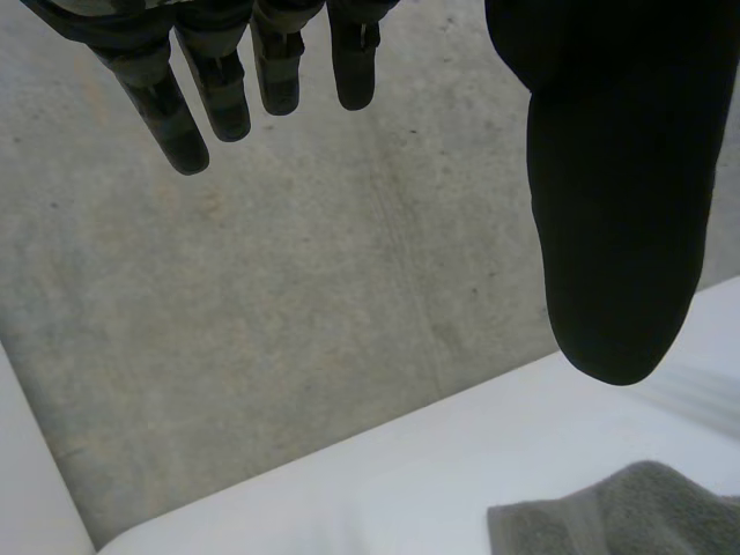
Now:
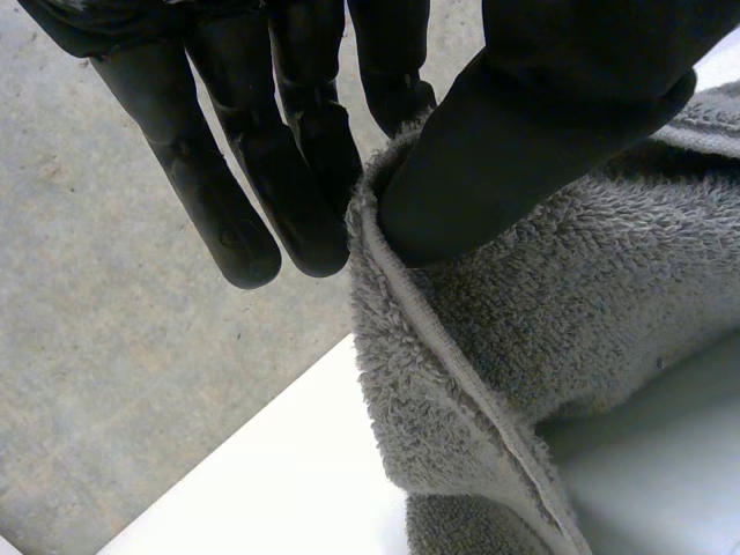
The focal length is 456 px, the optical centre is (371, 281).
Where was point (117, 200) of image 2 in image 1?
[252, 245]
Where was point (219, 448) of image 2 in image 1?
[257, 477]
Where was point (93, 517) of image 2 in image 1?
[137, 497]
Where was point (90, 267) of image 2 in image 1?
[212, 293]
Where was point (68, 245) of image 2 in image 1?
[202, 270]
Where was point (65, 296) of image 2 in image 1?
[184, 310]
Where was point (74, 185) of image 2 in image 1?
[224, 222]
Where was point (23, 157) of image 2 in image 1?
[195, 189]
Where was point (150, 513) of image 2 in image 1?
[185, 514]
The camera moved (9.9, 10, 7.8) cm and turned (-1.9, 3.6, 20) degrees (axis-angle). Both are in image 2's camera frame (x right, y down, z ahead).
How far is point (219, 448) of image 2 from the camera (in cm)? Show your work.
Match in image 1: (257, 477)
Lens distortion: small
Corrected for the turn = (257, 477) rotated by (1.9, -3.6, -20) degrees = (300, 494)
Disparity in x = 300 − 219 = 81 px
Pixels from centre = 300 − 371 = -71 px
Depth = (focal length × move right − pixels from centre × move ahead) / disparity = (456 × 9.9 − (-71) × 7.8) / 81 = (4514.4 − (-553.8)) / 81 = 5068.2 / 81 = 62.6 cm
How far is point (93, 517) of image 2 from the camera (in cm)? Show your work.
Match in image 1: (137, 497)
Lens distortion: small
Corrected for the turn = (137, 497) rotated by (1.9, -3.6, -20) degrees = (193, 557)
Disparity in x = 193 − 93 = 100 px
Pixels from centre = 193 − 371 = -178 px
Depth = (focal length × move right − pixels from centre × move ahead) / disparity = (456 × 9.9 − (-178) × 7.8) / 100 = (4514.4 − (-1388.4)) / 100 = 5902.8 / 100 = 59.0 cm
